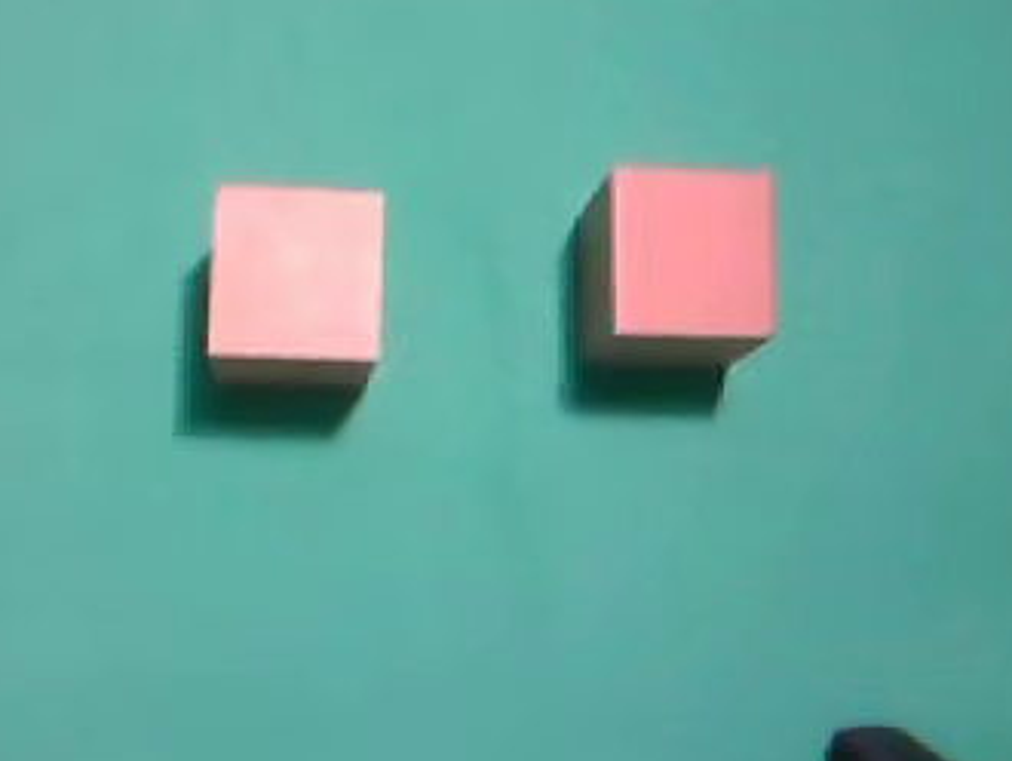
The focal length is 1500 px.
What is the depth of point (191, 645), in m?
0.285
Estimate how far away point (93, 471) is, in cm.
28.9
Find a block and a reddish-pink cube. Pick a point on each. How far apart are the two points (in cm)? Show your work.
Block: pixel (295, 250), depth: about 26.9 cm
Reddish-pink cube: pixel (679, 240), depth: about 27.4 cm
Difference in the image plane: about 7.0 cm
Depth difference = 27.4 - 26.9 = 0.5 cm
Distance = sqrt(difference in the image plane^2 + depth difference^2) = sqrt(7.0^2 + 0.5^2) = 7.0 cm
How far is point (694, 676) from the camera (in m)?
0.289
